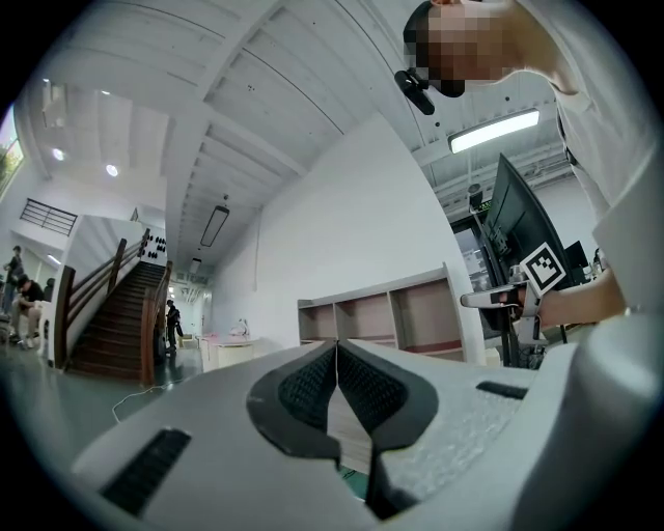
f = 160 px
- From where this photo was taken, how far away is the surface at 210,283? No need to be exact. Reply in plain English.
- The surface at 210,283 sits about 13 feet away.
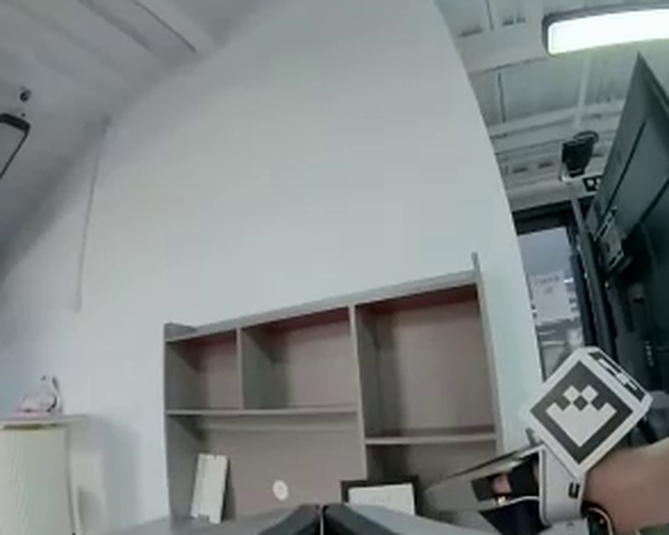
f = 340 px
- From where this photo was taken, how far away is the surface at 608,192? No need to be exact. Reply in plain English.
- The surface at 608,192 sits about 3 feet away.
